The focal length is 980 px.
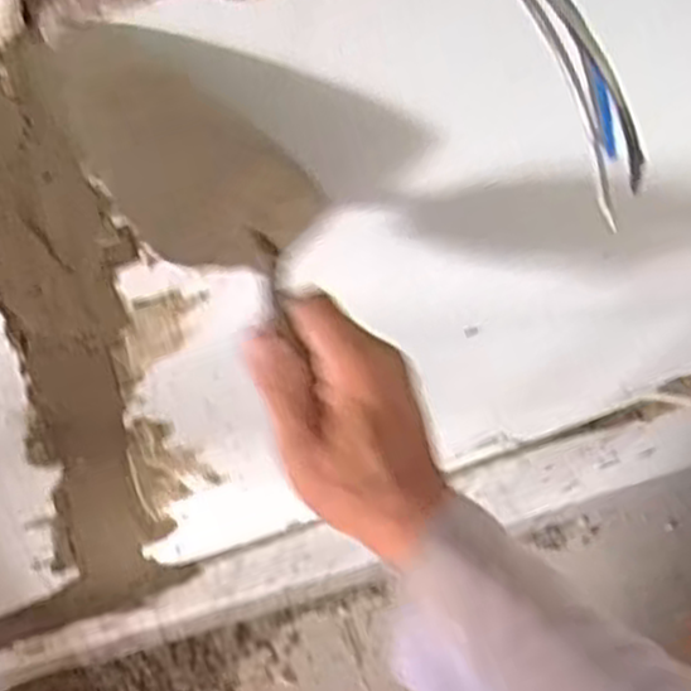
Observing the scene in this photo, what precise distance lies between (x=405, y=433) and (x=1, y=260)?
0.209m

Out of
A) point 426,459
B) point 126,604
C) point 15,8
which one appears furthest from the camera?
point 126,604

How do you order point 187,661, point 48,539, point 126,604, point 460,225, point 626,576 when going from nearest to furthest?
point 460,225, point 48,539, point 126,604, point 187,661, point 626,576

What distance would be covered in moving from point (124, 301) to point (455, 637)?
242 mm

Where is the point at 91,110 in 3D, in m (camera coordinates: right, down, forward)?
(-0.101, -0.094, 0.379)

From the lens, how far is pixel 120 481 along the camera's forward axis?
2.512 feet

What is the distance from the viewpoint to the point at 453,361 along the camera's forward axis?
94.4 centimetres

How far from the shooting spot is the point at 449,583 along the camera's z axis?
435 millimetres

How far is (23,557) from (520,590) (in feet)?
1.769

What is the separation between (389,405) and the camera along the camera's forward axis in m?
0.455

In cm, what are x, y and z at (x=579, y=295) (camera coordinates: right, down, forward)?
(19.0, -4.1, 81.8)

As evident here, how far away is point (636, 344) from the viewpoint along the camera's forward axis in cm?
89.0

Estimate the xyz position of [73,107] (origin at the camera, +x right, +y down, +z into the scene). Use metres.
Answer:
(-0.108, -0.094, 0.377)

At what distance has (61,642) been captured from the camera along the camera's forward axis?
3.701 feet

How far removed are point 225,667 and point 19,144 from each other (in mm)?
1043

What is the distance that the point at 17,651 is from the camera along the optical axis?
43.05 inches

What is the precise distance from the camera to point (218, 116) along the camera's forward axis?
1.273ft

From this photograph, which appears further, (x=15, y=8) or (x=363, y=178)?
(x=363, y=178)

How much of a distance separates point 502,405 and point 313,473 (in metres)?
0.540

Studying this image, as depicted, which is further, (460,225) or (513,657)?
(460,225)

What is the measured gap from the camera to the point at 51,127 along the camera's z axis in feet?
1.266

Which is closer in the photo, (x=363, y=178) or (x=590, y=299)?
(x=363, y=178)
